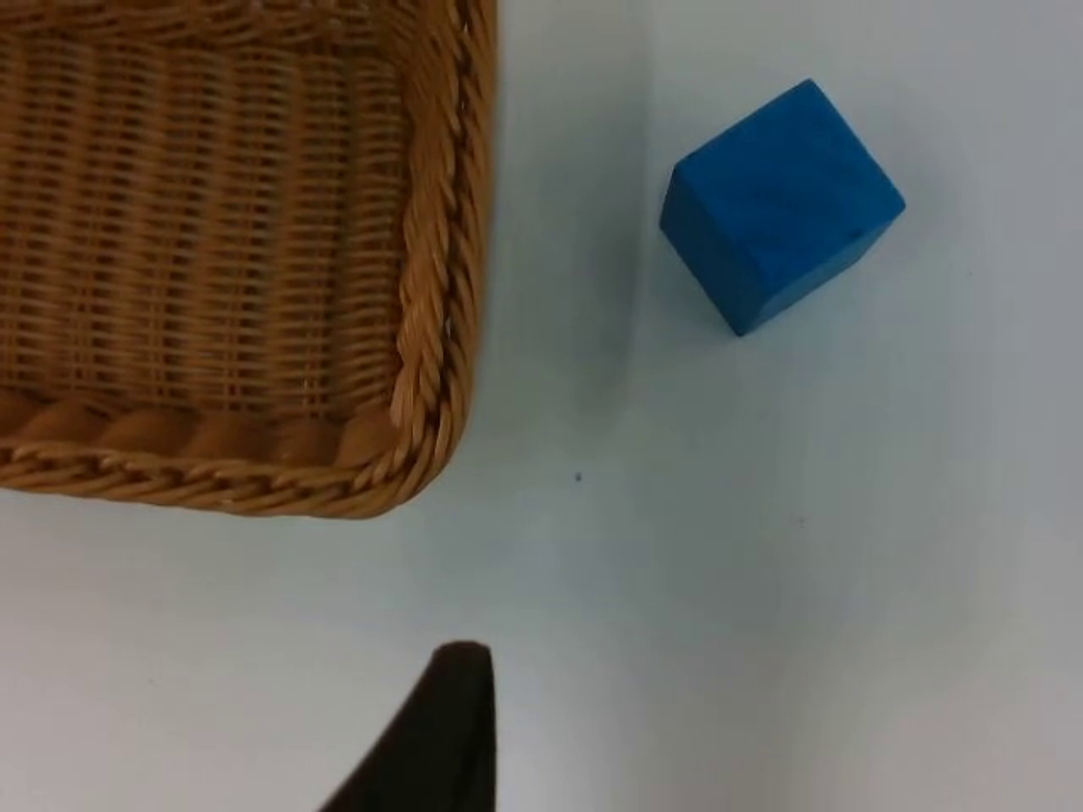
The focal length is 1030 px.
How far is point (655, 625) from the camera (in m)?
0.336
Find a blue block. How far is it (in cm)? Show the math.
Position in the image: (780, 203)
Edges: (688, 267), (861, 145)
Apparent size = sqrt((861 - 688)**2 + (267 - 145)**2) = 212 px
True size ~ 6.6 cm
Distance from the camera = focal length * true size / apparent size = 1030 * 6.6 / 212 = 32.1 cm
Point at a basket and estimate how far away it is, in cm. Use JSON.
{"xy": [246, 181], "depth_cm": 35.1}
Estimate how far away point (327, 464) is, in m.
0.287
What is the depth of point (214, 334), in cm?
34.1
